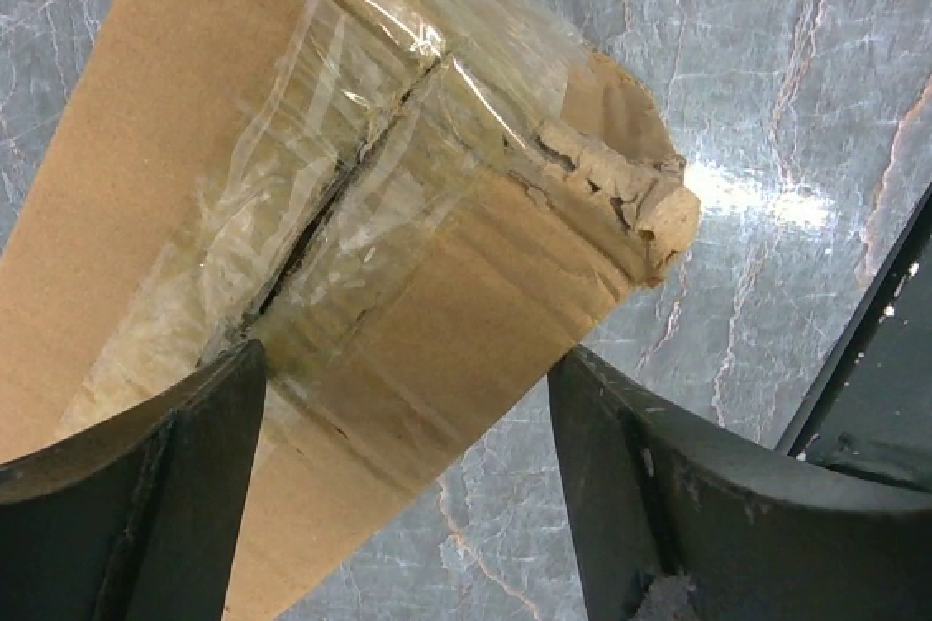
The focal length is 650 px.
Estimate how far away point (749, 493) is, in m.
0.064
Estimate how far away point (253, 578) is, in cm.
17.3
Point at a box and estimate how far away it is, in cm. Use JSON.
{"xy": [334, 147], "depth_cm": 12.1}
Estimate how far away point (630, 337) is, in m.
0.277
